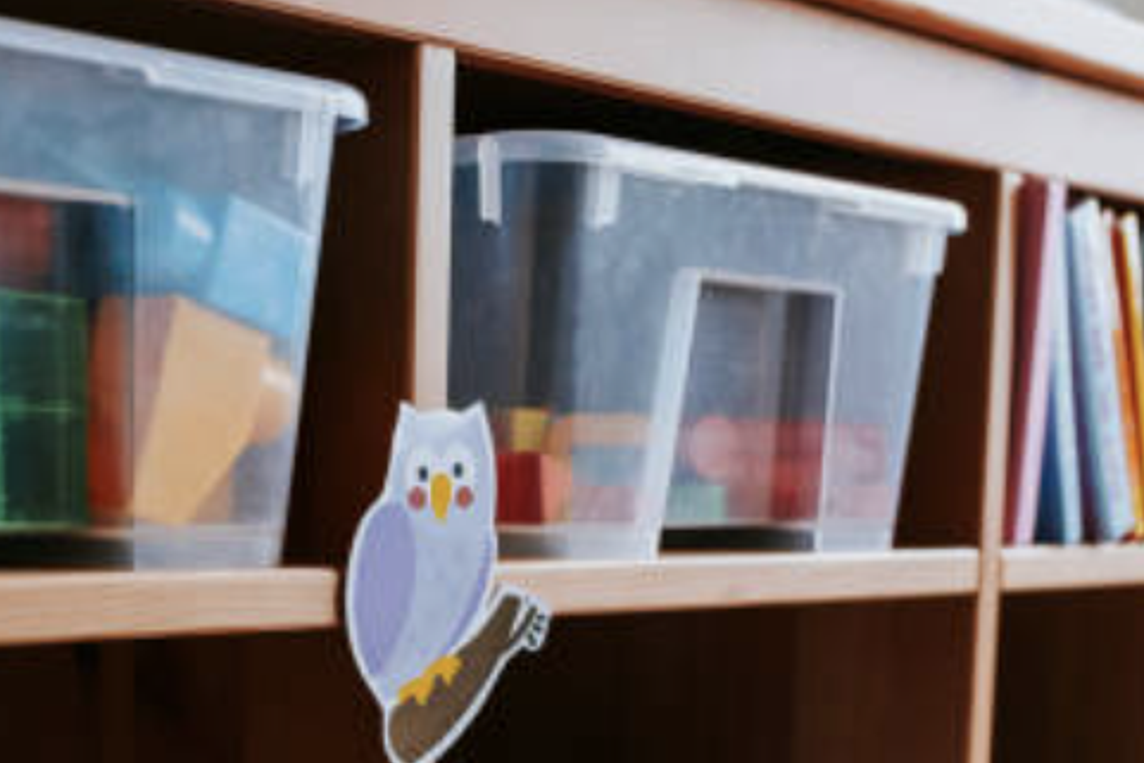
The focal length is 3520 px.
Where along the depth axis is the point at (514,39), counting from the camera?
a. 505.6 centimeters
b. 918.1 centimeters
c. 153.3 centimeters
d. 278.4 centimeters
c. 153.3 centimeters

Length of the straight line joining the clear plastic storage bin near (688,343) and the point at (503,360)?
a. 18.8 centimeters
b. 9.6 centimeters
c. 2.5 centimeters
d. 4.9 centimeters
b. 9.6 centimeters

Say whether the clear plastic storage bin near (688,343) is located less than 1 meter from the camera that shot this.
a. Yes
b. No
b. No

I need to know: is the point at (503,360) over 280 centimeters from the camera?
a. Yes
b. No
b. No

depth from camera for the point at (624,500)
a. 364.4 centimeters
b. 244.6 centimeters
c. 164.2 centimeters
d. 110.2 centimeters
c. 164.2 centimeters

